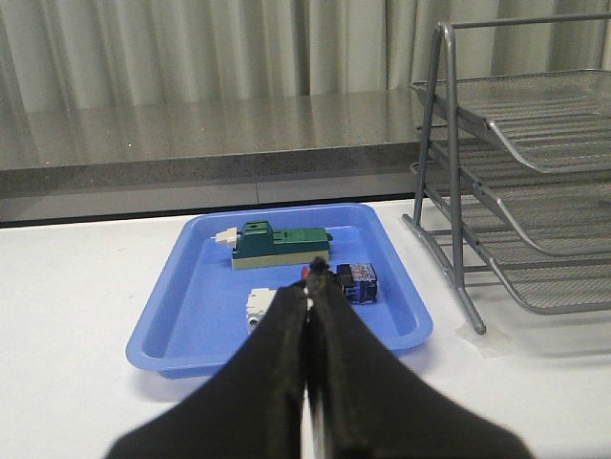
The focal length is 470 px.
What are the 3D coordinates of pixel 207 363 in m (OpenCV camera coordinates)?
(-0.079, 0.125, 0.379)

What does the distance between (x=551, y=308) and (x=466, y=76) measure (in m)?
1.069

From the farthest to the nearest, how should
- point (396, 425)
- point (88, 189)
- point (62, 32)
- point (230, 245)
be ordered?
point (62, 32)
point (88, 189)
point (230, 245)
point (396, 425)

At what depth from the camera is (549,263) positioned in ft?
1.674

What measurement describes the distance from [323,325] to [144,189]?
69.0cm

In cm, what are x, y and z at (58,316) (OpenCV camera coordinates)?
(-26.4, 11.6, 50.3)

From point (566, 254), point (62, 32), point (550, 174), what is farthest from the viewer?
point (62, 32)

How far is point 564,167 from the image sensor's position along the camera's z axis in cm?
36.1

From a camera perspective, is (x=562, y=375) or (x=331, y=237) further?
(x=331, y=237)

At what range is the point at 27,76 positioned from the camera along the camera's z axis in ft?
3.960

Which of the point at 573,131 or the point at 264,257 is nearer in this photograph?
the point at 573,131

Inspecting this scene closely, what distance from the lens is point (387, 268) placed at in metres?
0.504

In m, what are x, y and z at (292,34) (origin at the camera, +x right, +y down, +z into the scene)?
(-0.036, -0.449, 1.221)

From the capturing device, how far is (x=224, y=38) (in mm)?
1251

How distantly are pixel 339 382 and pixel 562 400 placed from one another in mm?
358

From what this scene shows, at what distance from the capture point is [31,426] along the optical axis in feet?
1.198

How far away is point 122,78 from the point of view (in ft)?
4.147

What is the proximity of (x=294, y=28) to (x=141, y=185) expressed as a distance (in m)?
0.694

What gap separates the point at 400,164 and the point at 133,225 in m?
0.426

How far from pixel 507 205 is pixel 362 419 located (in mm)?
359

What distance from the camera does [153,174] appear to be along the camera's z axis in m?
0.722

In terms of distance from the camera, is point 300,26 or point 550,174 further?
point 300,26

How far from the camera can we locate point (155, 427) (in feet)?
0.211
